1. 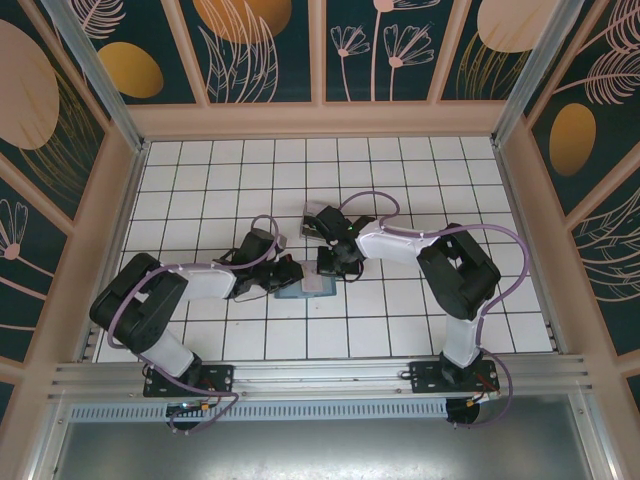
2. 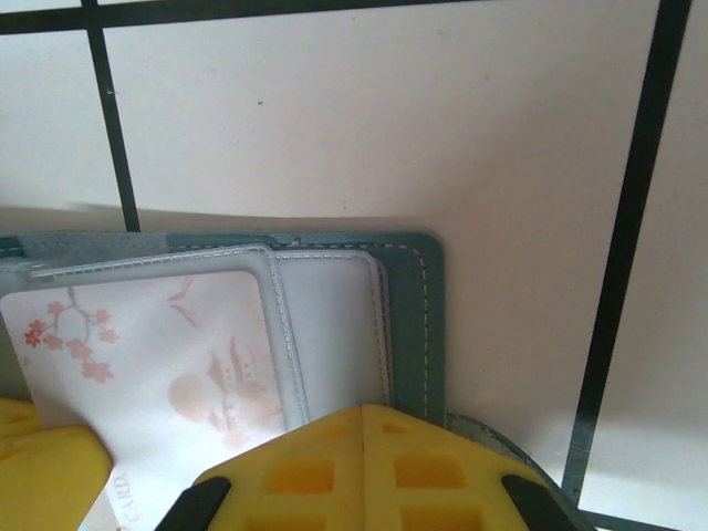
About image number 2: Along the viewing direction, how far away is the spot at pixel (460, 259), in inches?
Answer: Around 3.2 inches.
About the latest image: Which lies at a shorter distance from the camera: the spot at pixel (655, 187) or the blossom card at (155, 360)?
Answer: The spot at pixel (655, 187).
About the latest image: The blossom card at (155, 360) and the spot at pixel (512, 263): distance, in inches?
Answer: Around 3.0 inches.
